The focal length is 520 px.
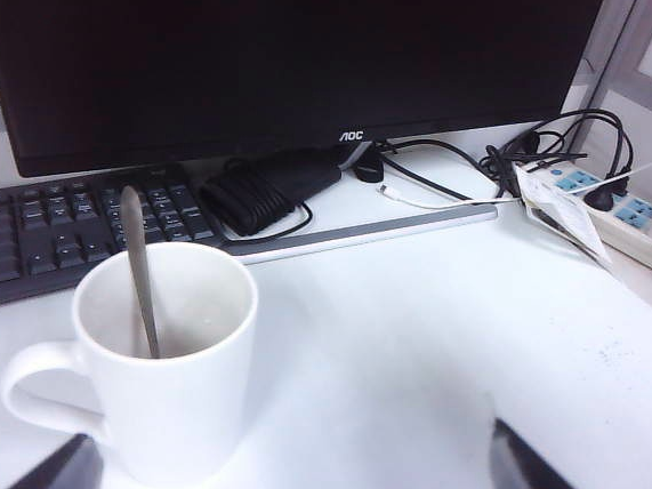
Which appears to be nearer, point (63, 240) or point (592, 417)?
point (592, 417)

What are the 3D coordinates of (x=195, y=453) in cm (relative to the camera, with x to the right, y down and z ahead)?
(-7.0, 11.2, 28.4)

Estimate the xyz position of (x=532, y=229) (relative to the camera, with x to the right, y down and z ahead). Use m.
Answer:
(0.227, -0.017, 0.563)

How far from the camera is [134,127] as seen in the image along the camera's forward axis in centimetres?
39.6

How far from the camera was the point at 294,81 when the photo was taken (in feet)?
1.390

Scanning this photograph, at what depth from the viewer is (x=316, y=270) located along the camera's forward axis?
471mm

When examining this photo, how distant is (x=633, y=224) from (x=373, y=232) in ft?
1.183

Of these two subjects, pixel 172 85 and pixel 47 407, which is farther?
pixel 172 85

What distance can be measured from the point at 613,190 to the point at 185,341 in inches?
23.70

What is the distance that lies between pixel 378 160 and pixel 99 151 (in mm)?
316

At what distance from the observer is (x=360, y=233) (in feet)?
1.666

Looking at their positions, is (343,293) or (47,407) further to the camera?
(343,293)

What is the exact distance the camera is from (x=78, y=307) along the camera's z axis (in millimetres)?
242

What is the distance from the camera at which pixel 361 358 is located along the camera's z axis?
1.303ft

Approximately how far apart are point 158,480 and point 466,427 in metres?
0.201

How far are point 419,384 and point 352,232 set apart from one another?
0.175 m

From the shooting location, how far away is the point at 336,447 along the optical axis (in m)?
0.337

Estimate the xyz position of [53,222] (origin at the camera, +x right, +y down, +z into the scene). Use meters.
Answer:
(-0.225, -0.019, 0.436)

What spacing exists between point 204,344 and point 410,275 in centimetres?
22.4

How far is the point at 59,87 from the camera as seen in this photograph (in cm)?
35.8

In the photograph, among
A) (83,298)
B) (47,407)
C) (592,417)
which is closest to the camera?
(83,298)

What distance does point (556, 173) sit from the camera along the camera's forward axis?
2.354ft

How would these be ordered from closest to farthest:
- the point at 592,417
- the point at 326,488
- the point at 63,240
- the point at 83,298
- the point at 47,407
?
the point at 83,298, the point at 47,407, the point at 326,488, the point at 592,417, the point at 63,240
